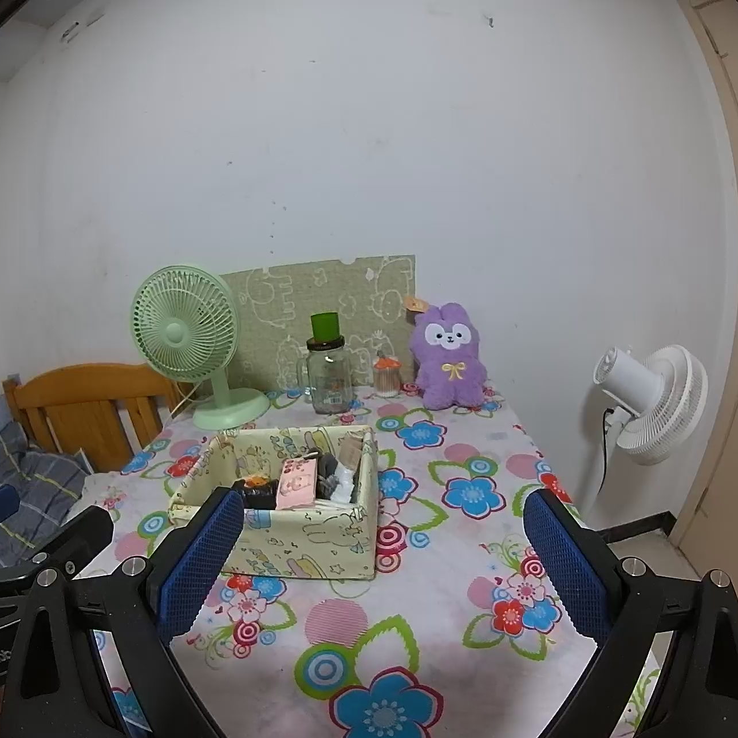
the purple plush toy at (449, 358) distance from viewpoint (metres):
0.65
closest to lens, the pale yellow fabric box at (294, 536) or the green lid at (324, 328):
pale yellow fabric box
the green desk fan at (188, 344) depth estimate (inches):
21
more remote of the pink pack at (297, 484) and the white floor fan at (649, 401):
white floor fan
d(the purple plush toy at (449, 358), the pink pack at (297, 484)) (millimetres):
407
